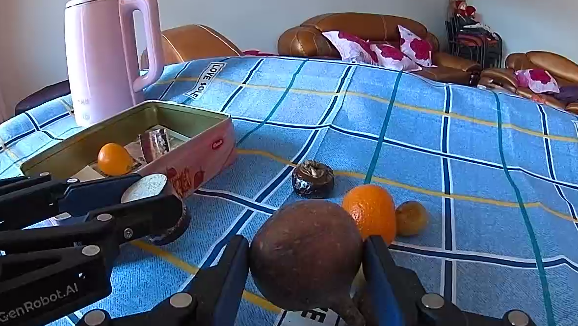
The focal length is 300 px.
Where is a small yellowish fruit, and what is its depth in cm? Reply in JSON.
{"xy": [411, 217], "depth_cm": 20.8}
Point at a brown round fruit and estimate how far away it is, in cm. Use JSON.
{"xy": [306, 263], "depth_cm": 10.3}
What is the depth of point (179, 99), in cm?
46.3
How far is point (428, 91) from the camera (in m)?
0.395
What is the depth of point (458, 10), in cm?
325.3
